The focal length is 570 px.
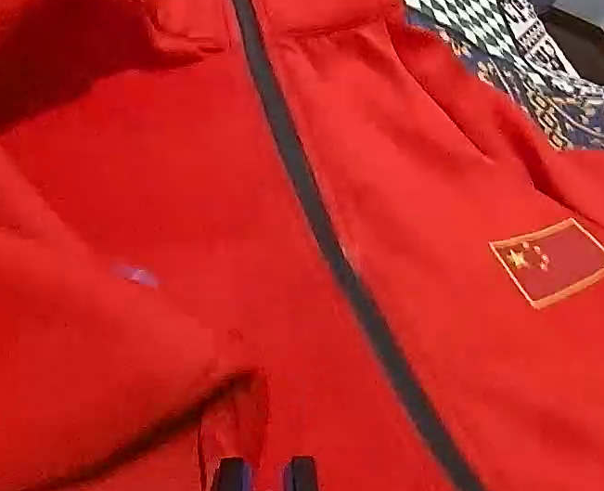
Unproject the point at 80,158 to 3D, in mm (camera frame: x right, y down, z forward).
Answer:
(-77, -33, 190)

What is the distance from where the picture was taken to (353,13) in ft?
0.953

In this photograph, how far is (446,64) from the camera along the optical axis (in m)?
0.333

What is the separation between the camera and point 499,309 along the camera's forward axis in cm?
22.2

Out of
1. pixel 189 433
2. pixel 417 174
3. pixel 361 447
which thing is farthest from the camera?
pixel 417 174

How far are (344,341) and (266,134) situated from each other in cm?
9.7

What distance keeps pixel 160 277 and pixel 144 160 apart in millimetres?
52

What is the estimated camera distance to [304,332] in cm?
18.0

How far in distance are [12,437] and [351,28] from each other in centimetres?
25.9

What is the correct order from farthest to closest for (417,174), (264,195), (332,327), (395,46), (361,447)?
(395,46)
(417,174)
(264,195)
(332,327)
(361,447)

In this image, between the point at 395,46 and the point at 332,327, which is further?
the point at 395,46

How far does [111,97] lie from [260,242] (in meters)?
0.086

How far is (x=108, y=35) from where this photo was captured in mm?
209

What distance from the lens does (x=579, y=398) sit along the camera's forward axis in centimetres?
19.3

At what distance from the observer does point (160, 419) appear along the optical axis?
0.124m

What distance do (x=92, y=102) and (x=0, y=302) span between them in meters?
0.116

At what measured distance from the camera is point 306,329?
0.182 meters

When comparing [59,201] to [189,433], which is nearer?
[189,433]

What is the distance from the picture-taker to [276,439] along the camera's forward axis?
0.150 m

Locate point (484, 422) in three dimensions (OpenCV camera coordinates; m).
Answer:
(0.062, 0.057, 0.176)

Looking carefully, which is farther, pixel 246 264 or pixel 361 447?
pixel 246 264

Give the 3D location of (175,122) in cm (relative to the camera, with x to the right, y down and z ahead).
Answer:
(-4.9, -5.0, 21.9)

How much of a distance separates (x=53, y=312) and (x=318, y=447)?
81 mm
